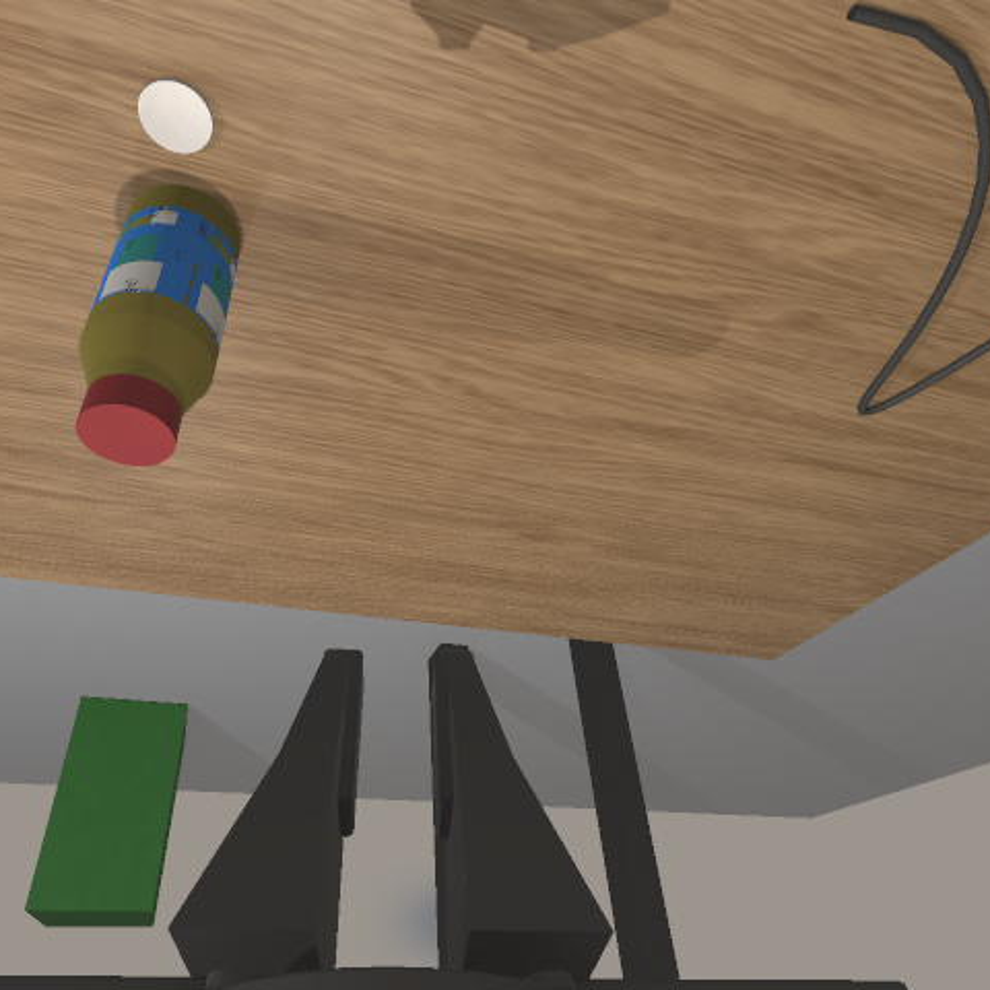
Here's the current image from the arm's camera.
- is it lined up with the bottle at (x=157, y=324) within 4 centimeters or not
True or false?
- false
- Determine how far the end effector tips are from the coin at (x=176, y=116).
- 21.9 centimeters
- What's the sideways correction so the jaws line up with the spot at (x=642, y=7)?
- 7.7 centimeters to the right
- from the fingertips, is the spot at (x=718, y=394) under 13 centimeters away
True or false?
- false
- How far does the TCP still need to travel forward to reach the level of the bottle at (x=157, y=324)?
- 13.0 centimeters
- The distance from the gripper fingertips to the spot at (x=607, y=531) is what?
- 36.9 centimeters
